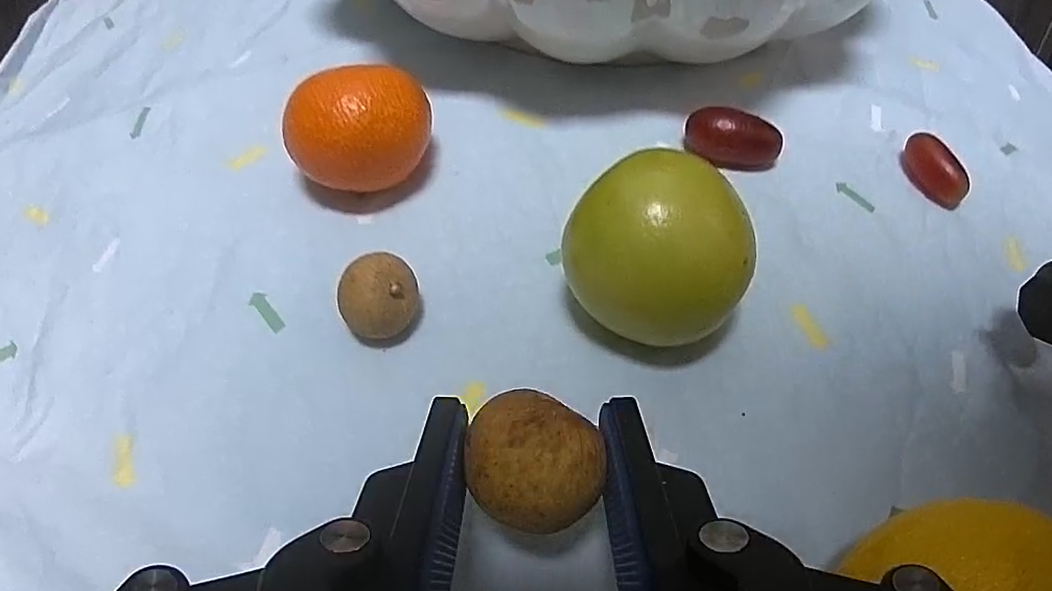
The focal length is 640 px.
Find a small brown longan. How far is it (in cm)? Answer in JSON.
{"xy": [379, 298], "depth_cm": 15.8}
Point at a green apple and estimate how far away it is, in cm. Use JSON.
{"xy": [657, 247], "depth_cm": 14.0}
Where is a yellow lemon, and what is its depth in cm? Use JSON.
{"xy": [1001, 587], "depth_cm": 7.8}
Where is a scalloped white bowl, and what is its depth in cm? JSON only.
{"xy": [750, 4], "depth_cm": 18.0}
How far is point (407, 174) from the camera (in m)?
0.20
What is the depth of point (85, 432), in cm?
14.4
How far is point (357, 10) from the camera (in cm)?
27.4
